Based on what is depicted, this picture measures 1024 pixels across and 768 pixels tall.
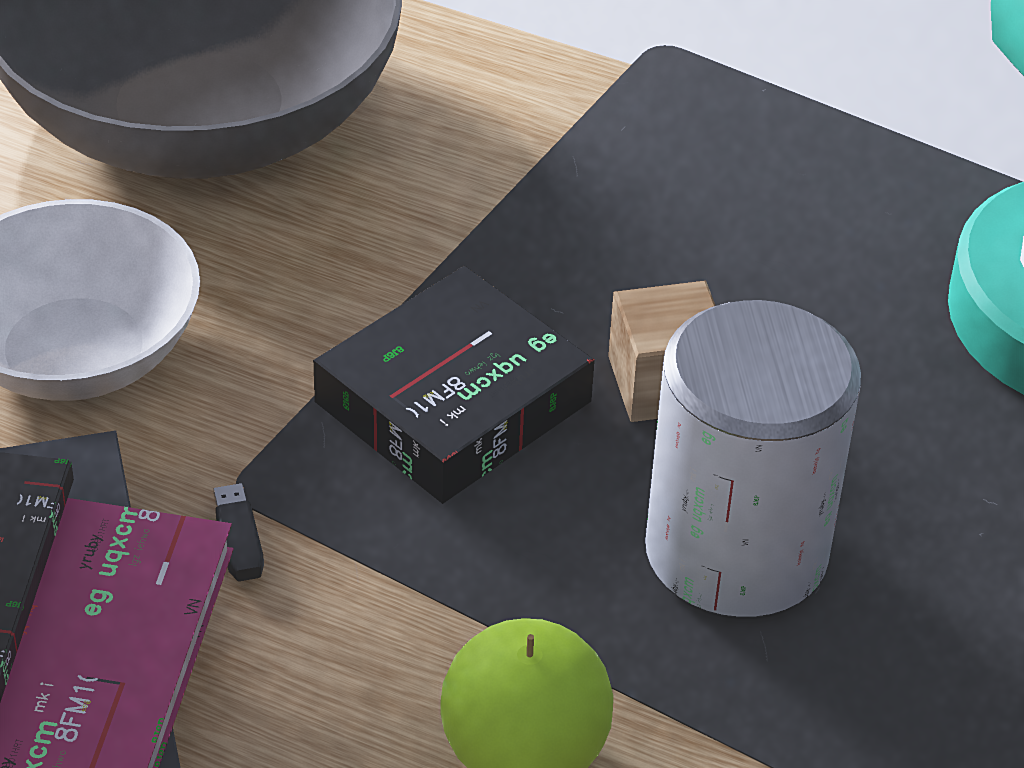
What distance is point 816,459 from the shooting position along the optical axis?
0.94 m

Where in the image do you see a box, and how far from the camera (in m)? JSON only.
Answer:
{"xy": [453, 382], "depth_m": 1.049}

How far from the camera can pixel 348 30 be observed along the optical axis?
1.22m

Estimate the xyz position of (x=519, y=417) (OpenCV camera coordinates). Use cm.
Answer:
(0.3, 1.4, 104.3)

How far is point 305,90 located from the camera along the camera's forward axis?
1217mm

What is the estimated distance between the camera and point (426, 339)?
1067 millimetres

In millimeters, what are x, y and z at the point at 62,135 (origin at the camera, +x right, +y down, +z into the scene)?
(-201, -111, 1129)

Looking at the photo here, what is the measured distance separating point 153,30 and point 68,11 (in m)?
0.04

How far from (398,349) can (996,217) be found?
0.28m

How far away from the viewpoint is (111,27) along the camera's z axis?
4.054 feet

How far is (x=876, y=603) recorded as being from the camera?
100.7 cm

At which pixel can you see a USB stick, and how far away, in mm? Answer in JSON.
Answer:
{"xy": [240, 532], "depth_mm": 1010}

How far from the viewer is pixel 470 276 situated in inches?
43.13

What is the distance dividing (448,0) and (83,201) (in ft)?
4.92

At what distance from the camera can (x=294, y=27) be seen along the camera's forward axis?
4.068 ft

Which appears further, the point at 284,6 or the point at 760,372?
the point at 284,6

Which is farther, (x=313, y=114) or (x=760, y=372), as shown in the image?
(x=313, y=114)

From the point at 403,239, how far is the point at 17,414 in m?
0.20

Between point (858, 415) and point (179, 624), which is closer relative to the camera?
point (179, 624)
